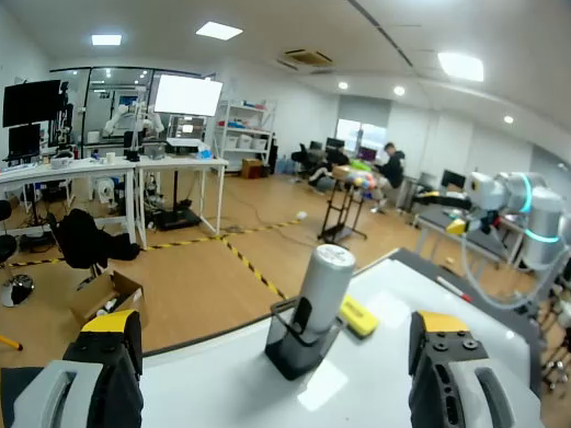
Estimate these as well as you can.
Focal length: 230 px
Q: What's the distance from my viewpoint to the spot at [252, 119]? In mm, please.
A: Around 4766 millimetres.
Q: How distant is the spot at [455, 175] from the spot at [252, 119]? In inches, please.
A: Around 170.8 inches.
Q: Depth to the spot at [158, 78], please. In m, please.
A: Around 4.090 metres.
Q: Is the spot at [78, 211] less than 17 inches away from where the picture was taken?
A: No.
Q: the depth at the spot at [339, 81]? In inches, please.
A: Around 174.6 inches.
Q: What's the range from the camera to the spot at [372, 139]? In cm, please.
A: Around 502.3 centimetres.
